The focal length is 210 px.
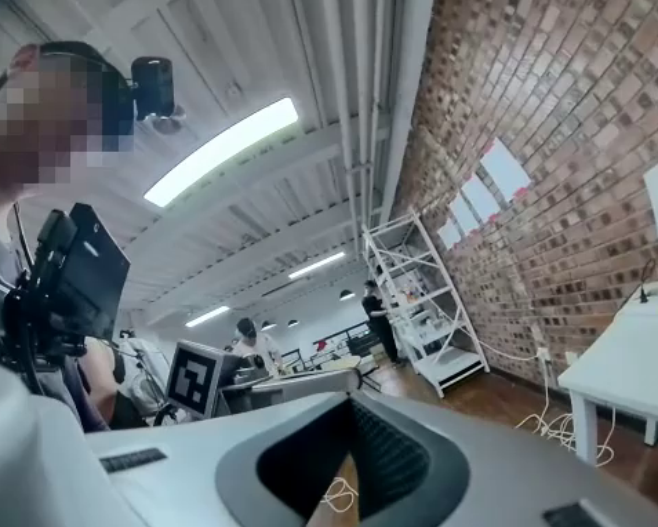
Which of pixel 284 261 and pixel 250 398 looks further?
pixel 284 261

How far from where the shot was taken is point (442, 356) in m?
2.21

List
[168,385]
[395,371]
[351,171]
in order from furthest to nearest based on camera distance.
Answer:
[395,371]
[351,171]
[168,385]

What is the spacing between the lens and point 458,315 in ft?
5.86

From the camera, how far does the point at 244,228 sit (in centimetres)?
308.8

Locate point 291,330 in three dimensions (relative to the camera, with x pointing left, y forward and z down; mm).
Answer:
(824, 4325, 1436)

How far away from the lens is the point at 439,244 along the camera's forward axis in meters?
1.92

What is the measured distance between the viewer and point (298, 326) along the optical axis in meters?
4.31

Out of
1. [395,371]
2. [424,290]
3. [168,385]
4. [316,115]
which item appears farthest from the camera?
[395,371]

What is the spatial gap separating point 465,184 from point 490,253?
507 mm

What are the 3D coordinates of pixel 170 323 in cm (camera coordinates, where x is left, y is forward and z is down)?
(375.2, 416.5, 131.6)

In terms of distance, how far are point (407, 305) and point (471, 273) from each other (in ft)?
2.28

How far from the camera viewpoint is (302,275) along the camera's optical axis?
4328 mm

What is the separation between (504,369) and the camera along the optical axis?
1315 millimetres

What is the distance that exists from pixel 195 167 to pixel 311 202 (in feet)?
6.73

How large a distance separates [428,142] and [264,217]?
7.806ft

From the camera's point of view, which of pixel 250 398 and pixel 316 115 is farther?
pixel 316 115

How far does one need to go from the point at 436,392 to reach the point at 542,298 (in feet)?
4.88

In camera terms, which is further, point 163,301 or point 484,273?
point 163,301

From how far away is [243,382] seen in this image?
17.7 cm

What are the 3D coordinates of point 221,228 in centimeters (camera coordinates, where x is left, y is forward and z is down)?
(153.5, 282.7, -51.6)

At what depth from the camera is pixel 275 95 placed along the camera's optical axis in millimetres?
1475

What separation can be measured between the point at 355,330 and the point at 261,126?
12.838 feet
